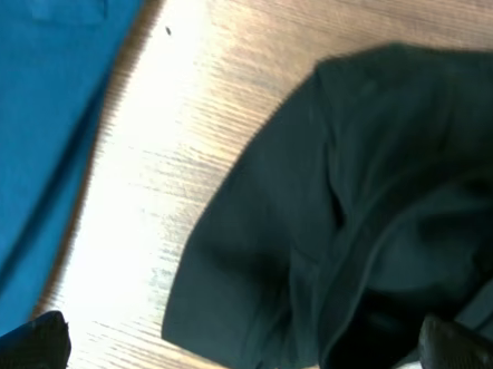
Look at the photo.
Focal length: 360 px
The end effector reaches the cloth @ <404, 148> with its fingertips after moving 81 millimetres right, 15 millimetres up and 108 millimetres forward.
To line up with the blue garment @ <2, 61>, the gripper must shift left.
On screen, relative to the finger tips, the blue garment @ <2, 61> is higher.
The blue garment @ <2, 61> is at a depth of 182 millimetres.
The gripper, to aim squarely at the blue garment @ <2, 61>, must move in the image up.
